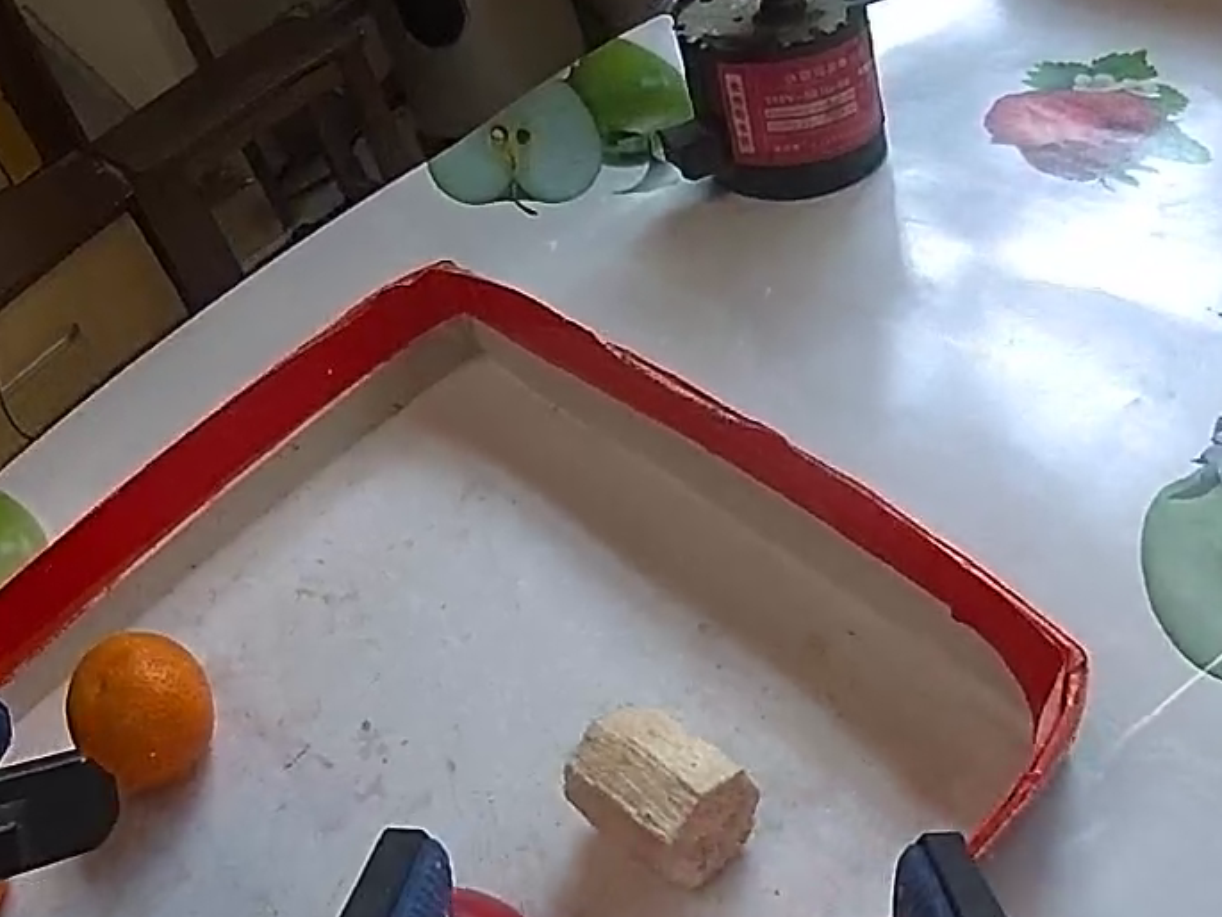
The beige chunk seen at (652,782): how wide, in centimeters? 2.2 centimeters
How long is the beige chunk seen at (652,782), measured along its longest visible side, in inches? 1.3 inches
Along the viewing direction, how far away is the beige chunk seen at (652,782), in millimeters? 179 millimeters
